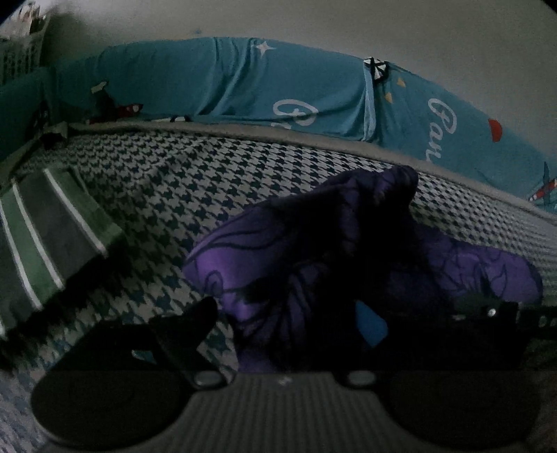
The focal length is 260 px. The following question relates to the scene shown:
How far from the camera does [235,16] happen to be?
1.213 ft

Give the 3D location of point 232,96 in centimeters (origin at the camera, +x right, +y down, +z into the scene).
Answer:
(-9.0, -24.1, 39.3)

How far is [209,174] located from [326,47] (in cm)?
36.4

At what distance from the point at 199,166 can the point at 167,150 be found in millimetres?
73

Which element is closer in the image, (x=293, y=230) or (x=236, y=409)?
(x=236, y=409)

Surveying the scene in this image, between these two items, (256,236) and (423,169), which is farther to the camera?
(423,169)

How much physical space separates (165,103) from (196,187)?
0.792ft

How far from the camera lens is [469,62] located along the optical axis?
15.20 inches

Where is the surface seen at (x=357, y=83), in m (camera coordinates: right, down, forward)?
(0.128, -0.268, 0.382)

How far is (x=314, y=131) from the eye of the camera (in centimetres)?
42.1

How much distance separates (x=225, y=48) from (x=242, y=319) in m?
0.448

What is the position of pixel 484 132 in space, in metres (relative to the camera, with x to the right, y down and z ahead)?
(0.442, -0.229, 0.405)

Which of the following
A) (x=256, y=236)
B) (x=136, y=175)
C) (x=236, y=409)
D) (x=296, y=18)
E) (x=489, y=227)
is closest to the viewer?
(x=236, y=409)

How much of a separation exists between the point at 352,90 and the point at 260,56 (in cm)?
17.1

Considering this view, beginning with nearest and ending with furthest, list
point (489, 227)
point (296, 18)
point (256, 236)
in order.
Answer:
point (256, 236) < point (489, 227) < point (296, 18)

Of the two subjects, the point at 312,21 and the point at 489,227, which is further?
the point at 312,21

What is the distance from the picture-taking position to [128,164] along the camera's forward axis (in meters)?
0.300

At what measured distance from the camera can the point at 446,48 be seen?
1.240ft

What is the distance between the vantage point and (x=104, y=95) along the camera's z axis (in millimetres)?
363

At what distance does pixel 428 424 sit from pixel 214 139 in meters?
0.411

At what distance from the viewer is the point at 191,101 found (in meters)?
0.393

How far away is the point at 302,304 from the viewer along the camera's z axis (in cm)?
10.9

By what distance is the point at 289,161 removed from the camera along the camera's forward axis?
1.167ft
